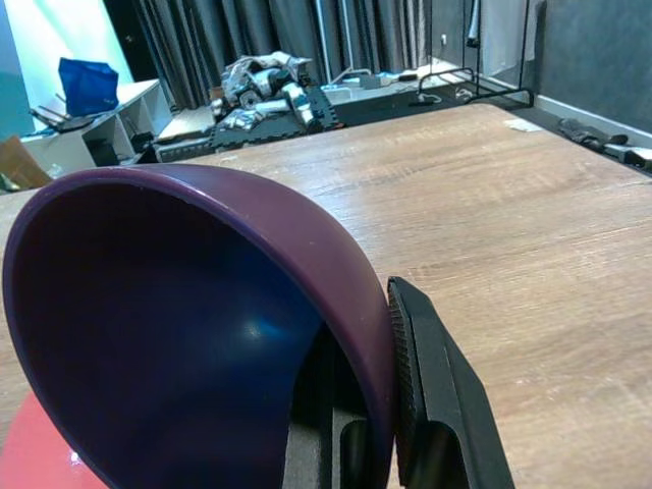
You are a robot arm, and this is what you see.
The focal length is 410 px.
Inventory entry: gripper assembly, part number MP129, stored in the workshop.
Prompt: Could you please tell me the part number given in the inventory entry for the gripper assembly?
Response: The part number given for the gripper assembly is MP129.

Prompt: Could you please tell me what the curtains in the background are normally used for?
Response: Covering windows or blocking light.

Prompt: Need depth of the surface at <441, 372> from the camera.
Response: 7.1 centimetres.

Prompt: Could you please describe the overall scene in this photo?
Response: A black gripper is holding the rim of a dark purple bowl-like container over a wooden table, with part of a red object visible beneath it. Behind the table are dark curtains, a white shelf unit with a blue bag on it, and a white and grey piece of robotic-looking equipment. A black metal frame stands near the grey wall on the right.

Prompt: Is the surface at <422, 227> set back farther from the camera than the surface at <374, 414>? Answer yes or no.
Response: Yes.

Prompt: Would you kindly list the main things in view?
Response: In view are a purple bowl-like container, a black gripper, part of a red object, a wooden table, dark curtains, a blue bag, a white shelf unit, some white and grey equipment and a black metal frame.

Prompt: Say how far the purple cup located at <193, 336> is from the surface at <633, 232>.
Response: 30.9 centimetres.

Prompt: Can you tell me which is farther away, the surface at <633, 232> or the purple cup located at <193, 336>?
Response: The surface at <633, 232>.

